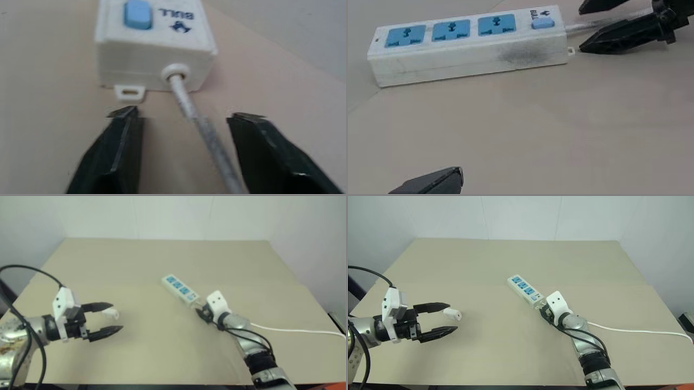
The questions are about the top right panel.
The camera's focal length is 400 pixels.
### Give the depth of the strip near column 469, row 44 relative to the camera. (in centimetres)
34.7

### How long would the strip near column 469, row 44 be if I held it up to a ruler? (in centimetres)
17.1

